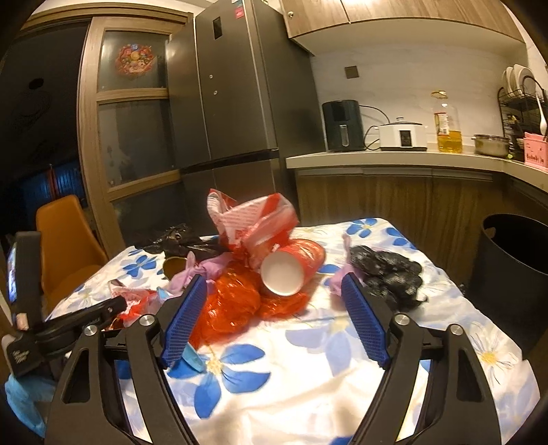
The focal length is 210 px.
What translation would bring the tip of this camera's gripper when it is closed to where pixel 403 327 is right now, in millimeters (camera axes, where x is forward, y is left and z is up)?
(-63, -52, -5)

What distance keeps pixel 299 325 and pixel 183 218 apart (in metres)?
1.325

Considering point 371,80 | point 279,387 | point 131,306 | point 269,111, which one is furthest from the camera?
point 371,80

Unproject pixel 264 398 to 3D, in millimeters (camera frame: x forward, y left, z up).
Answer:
(137, 7, -151)

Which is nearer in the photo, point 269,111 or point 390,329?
point 390,329

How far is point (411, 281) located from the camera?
0.596 feet

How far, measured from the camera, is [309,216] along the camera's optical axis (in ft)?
3.286

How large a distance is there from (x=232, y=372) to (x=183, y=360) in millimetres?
57

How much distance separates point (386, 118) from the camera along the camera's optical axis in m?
1.049

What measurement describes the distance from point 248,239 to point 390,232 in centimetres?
33.9

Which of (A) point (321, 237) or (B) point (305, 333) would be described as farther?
(A) point (321, 237)

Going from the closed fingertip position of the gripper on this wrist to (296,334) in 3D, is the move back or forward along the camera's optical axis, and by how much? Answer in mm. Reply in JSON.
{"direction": "forward", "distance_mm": 73}

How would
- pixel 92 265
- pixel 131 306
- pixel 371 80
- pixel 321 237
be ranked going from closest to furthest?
pixel 131 306 → pixel 321 237 → pixel 92 265 → pixel 371 80

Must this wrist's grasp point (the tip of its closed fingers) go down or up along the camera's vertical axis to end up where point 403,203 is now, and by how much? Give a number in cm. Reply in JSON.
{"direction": "up", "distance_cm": 11.9}

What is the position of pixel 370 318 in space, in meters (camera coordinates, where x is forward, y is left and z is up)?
(0.080, -0.043, -0.042)

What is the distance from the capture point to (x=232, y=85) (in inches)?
31.47

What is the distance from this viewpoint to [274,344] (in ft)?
0.637

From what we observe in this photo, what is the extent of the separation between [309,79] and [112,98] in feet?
4.045

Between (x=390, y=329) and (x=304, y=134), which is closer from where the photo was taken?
(x=390, y=329)

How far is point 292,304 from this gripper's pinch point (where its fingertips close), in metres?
0.108

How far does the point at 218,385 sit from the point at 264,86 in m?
0.965

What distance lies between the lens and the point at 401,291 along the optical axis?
0.181m

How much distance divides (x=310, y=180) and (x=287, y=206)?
2.375ft

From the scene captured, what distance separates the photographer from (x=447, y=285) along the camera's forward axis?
20.8 cm

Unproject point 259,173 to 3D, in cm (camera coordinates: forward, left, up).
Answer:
(90.2, 5.5, 22.0)

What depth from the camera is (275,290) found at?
0.231m

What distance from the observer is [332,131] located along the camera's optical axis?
1.055m
